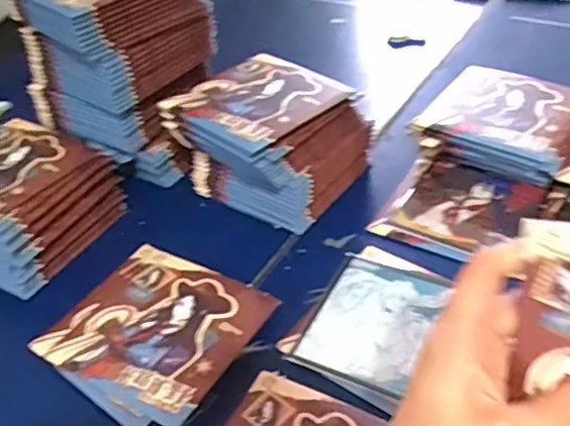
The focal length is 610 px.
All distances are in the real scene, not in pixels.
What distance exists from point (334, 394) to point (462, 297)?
154 mm

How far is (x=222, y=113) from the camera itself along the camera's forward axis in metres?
0.484

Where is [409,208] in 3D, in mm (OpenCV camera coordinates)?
(105, -4, 516)

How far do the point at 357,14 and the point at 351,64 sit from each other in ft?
0.526

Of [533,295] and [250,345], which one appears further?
[250,345]

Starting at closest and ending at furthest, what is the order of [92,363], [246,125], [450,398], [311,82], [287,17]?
[450,398] → [92,363] → [246,125] → [311,82] → [287,17]

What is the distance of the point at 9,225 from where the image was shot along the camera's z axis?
463 millimetres

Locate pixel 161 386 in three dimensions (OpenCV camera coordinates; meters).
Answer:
(-0.079, 0.110, 0.394)

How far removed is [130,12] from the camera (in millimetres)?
485

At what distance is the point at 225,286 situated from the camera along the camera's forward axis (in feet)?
1.502

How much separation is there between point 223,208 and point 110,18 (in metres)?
0.184

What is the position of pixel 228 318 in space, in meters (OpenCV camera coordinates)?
(-0.040, 0.075, 0.435)

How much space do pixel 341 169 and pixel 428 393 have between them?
292 mm

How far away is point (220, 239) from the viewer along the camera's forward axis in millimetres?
517

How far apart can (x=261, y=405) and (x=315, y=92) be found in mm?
249

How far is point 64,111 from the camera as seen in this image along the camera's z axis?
1.851ft

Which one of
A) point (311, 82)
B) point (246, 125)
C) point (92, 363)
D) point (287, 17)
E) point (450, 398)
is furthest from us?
point (287, 17)

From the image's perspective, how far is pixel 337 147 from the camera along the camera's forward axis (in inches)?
20.57

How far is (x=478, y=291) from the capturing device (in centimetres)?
27.3

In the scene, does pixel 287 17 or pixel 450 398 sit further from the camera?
pixel 287 17

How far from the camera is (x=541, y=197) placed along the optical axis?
0.514m

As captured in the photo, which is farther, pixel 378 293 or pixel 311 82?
pixel 311 82

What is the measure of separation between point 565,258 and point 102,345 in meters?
0.304
